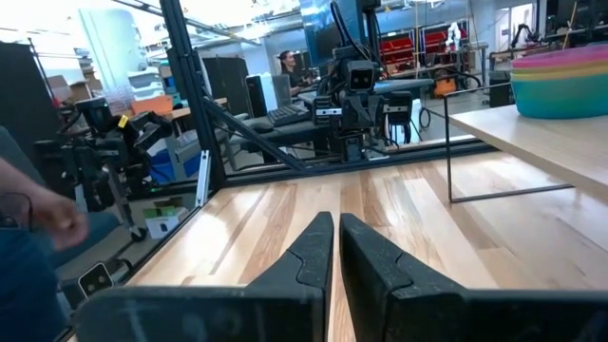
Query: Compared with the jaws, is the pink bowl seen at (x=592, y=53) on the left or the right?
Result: Pretty sure it's right.
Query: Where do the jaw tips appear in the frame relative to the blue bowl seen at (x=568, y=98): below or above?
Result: In the frame, the jaw tips are below the blue bowl seen at (x=568, y=98).
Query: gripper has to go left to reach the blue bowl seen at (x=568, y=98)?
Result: no
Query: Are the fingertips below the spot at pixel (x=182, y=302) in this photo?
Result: No.
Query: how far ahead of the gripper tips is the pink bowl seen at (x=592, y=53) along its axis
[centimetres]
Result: Roughly 25.9 cm.
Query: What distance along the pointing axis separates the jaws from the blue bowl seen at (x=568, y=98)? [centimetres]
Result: 25.1 cm more.
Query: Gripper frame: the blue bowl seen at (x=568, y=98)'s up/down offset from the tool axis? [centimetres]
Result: Approximately 1.4 cm up.
